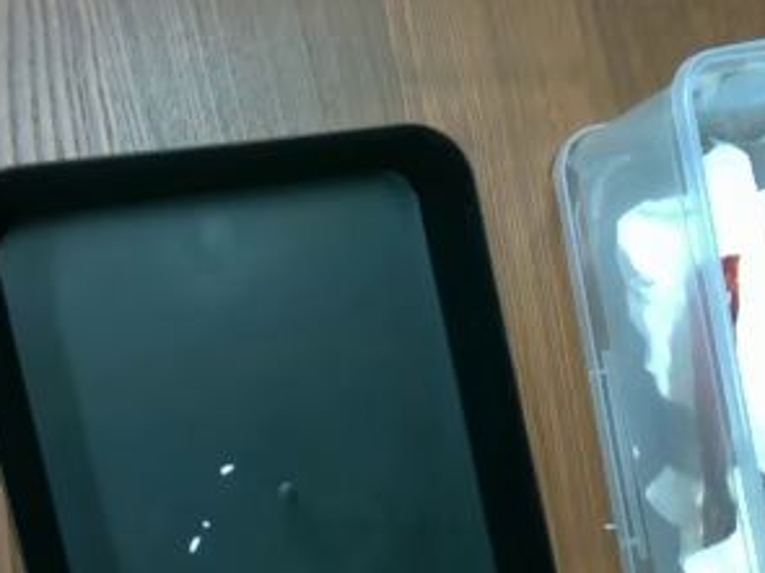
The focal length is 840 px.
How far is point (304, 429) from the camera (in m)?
0.35
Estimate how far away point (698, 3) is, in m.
0.46
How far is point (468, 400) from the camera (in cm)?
38.0
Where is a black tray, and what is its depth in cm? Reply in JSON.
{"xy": [232, 307], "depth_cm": 33.9}
